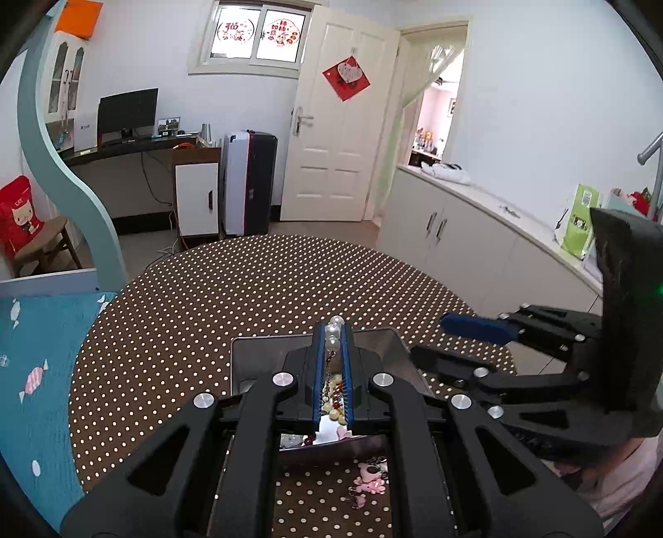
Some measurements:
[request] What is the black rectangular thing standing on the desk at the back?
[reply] A computer monitor
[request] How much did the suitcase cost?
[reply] Can't tell from the photo
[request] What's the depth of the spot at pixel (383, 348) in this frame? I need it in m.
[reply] Somewhere near 0.231 metres.
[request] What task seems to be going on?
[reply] Picking up beaded jewelry with a gripper
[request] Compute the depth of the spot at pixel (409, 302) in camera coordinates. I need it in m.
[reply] Estimated at 0.376 metres.
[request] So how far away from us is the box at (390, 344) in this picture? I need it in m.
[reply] It's about 0.227 metres away.
